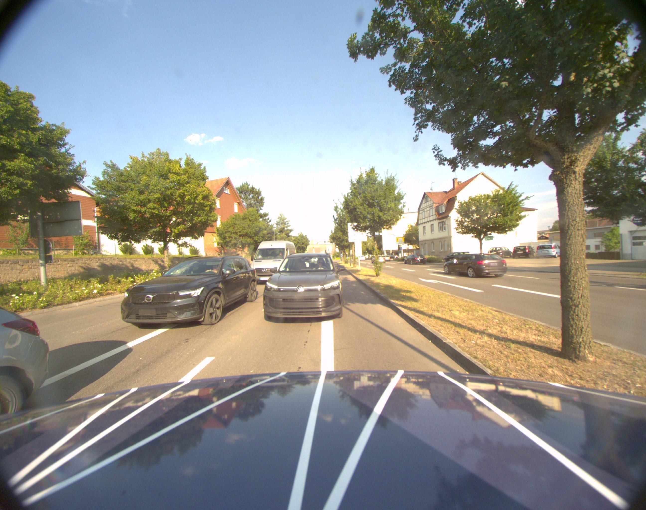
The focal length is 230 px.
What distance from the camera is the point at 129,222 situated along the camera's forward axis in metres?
14.2

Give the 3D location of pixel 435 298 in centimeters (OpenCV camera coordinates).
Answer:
(358, 134, 734)

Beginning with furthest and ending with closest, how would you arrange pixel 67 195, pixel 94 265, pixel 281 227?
pixel 281 227
pixel 94 265
pixel 67 195

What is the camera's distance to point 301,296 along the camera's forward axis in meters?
4.63

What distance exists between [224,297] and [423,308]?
5.24m

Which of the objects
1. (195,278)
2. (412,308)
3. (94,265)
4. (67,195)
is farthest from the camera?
(94,265)

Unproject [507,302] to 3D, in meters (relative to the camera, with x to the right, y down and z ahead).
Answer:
(5.68, 1.39, 7.04)

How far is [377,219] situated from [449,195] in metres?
31.4

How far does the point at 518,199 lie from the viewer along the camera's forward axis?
63.1 ft

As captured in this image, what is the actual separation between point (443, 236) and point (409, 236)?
16282 mm

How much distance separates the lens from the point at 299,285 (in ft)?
16.8

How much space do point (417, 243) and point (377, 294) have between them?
4788 cm

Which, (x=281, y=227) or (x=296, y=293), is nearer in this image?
(x=296, y=293)

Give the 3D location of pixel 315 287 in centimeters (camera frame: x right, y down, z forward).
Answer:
(-19, 64, 491)

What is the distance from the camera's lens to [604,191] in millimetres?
11756

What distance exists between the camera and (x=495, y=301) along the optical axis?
719 cm

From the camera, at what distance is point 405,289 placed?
366 inches

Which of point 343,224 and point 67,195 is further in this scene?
point 343,224

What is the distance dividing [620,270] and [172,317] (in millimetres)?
22969

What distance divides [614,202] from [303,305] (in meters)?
17.2

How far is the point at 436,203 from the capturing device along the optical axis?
36354mm

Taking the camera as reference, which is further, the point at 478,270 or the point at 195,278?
the point at 478,270

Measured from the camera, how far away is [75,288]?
9.68m
